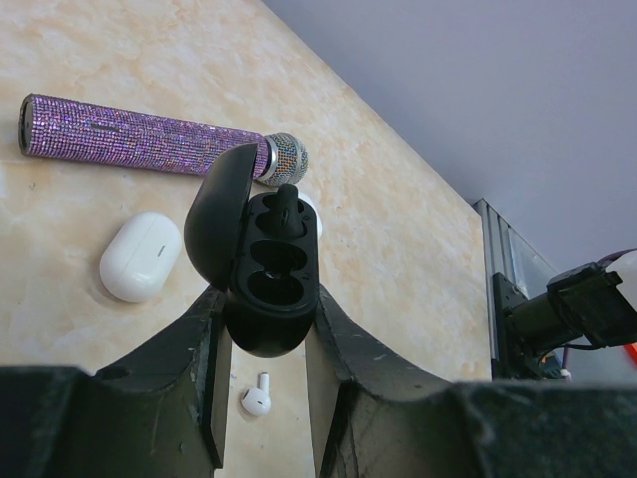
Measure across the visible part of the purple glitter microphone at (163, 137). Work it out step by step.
Actual size ≈ 3.8 cm
Edge pixels: (160, 170), (166, 118)
Apparent size = √((166 - 160)² + (170 - 118)²) = 52 px
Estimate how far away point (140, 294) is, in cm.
25.2
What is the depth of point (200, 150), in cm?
32.8
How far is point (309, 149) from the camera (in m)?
0.506
